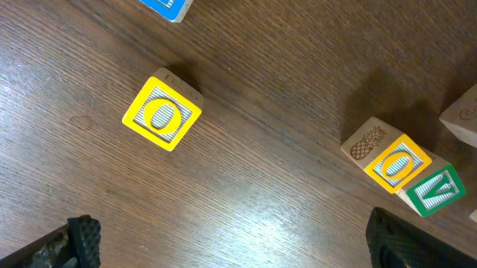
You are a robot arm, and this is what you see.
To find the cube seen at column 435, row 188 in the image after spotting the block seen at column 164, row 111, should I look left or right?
Right.
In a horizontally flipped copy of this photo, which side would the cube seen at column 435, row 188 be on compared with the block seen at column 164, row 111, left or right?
Left.
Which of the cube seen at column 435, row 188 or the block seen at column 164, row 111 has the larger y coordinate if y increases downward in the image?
The cube.
